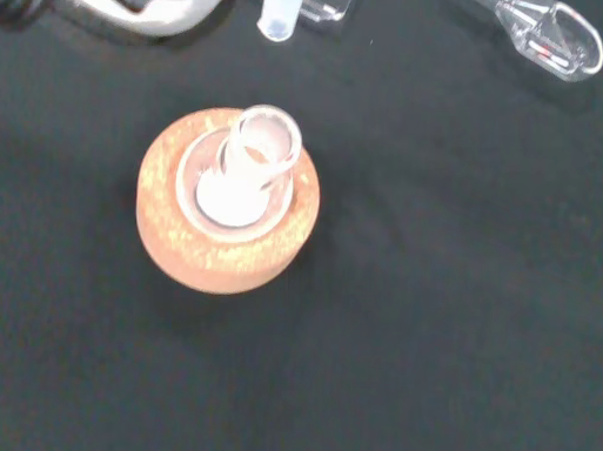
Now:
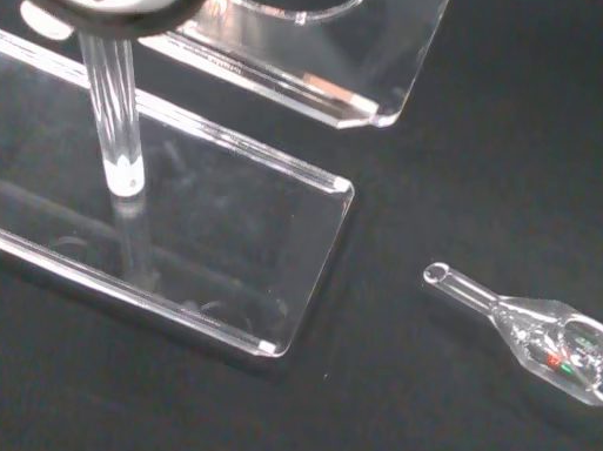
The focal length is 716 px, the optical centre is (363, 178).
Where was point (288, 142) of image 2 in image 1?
out of view
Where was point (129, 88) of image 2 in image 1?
out of view
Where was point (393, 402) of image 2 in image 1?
[424, 60]
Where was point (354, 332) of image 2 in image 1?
[392, 12]
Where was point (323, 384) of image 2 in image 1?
[371, 43]
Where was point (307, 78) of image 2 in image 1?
out of view
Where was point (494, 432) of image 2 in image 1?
[499, 87]
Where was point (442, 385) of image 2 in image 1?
[460, 54]
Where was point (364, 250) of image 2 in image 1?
out of view
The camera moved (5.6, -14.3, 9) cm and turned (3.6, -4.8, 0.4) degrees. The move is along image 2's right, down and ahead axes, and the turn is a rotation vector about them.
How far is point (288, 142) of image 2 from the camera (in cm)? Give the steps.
Same point in image 1: out of view, so can't triangulate
Depth by eye ≈ 37.2 cm
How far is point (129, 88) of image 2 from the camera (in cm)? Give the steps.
Same point in image 1: out of view, so can't triangulate
Depth by eye ≈ 26.6 cm
